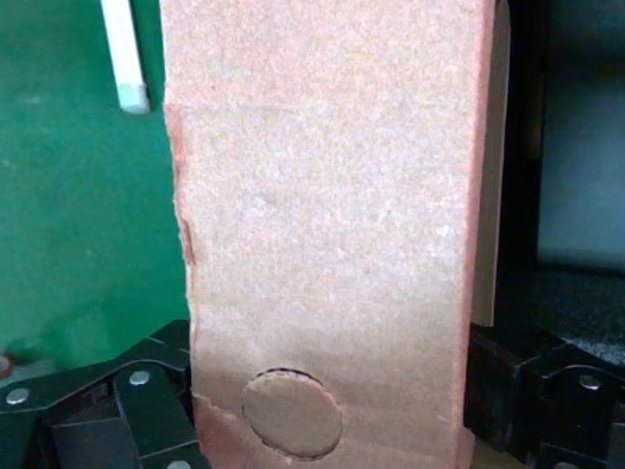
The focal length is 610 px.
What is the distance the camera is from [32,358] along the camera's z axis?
7.000 ft

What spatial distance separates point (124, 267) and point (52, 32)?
657 millimetres

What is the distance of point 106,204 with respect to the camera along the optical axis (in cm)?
171.7

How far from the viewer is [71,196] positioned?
5.791 ft

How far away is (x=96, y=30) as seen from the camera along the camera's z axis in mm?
1536

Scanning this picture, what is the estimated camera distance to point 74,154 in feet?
5.59

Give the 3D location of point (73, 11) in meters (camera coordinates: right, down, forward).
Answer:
(-0.604, -0.560, 1.552)

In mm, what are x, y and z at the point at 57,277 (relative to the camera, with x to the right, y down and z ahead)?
(-817, 137, 1916)

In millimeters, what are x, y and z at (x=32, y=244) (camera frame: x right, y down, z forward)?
(-895, 34, 1917)

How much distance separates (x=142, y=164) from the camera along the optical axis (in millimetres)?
1611

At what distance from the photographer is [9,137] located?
179.9cm

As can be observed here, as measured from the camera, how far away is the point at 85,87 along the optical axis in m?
1.61

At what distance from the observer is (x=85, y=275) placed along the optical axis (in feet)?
6.09

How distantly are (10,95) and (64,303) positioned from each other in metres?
0.66
